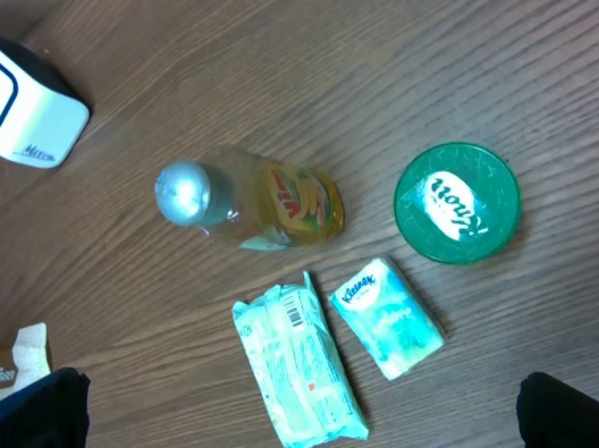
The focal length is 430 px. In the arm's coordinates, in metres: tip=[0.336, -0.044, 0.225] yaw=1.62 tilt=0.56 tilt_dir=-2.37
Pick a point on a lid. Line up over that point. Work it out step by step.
Lid: pixel (456, 196)
Where the gripper would land: (439, 280)
Error right in the image ≈ 0.018 m
Error up in the image ≈ 0.054 m
Image right, in the arm's axes = (cos(yaw), sin(yaw)) = (cos(1.62), sin(1.62)) = (-0.049, 0.999)
Image up, in the arm's axes = (-sin(yaw), cos(yaw)) = (-0.999, -0.049)
Move = error right × image right + error up × image up = 0.018 × (-0.049, 0.999) + 0.054 × (-0.999, -0.049) = (-0.055, 0.015) m
New position = tip + move = (0.336, -0.044) + (-0.055, 0.015) = (0.281, -0.029) m
Distance to move = √((-0.055)² + 0.015²) = 0.057 m
Lined up before moving (within 0.02 m)? 0.057 ≥ 0.02, so no
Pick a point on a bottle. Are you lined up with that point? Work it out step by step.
Bottle: pixel (262, 204)
Where the gripper would land: (439, 280)
Error right in the image ≈ -0.079 m
Error up in the image ≈ 0.049 m
Image right, in the arm's axes = (cos(yaw), sin(yaw)) = (cos(1.62), sin(1.62)) = (-0.049, 0.999)
Image up, in the arm's axes = (-sin(yaw), cos(yaw)) = (-0.999, -0.049)
Move = error right × image right + error up × image up = -0.079 × (-0.049, 0.999) + 0.049 × (-0.999, -0.049) = (-0.045, -0.081) m
New position = tip + move = (0.336, -0.044) + (-0.045, -0.081) = (0.291, -0.125) m
Distance to move = √((-0.045)² + (-0.081)²) = 0.093 m
Lined up (within 0.02 m)? 0.093 ≥ 0.02, so no
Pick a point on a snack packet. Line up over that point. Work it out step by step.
Snack packet: pixel (280, 324)
Where the gripper would land: (439, 280)
Error right in the image ≈ -0.117 m
Error up in the image ≈ -0.038 m
Image right, in the arm's axes = (cos(yaw), sin(yaw)) = (cos(1.62), sin(1.62)) = (-0.049, 0.999)
Image up, in the arm's axes = (-sin(yaw), cos(yaw)) = (-0.999, -0.049)
Move = error right × image right + error up × image up = -0.117 × (-0.049, 0.999) + (-0.038) × (-0.999, -0.049) = (0.044, -0.115) m
New position = tip + move = (0.336, -0.044) + (0.044, -0.115) = (0.380, -0.159) m
Distance to move = √(0.044² + (-0.115)²) = 0.123 m
Lined up before moving (within 0.02 m)? 0.123 ≥ 0.02, so no
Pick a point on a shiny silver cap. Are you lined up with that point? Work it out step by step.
Shiny silver cap: pixel (192, 193)
Where the gripper would land: (439, 280)
Error right in the image ≈ -0.092 m
Error up in the image ≈ 0.052 m
Image right, in the arm's axes = (cos(yaw), sin(yaw)) = (cos(1.62), sin(1.62)) = (-0.049, 0.999)
Image up, in the arm's axes = (-sin(yaw), cos(yaw)) = (-0.999, -0.049)
Move = error right × image right + error up × image up = -0.092 × (-0.049, 0.999) + 0.052 × (-0.999, -0.049) = (-0.047, -0.094) m
New position = tip + move = (0.336, -0.044) + (-0.047, -0.094) = (0.289, -0.138) m
Distance to move = √((-0.047)² + (-0.094)²) = 0.105 m
Lined up (within 0.02 m)? 0.105 ≥ 0.02, so no
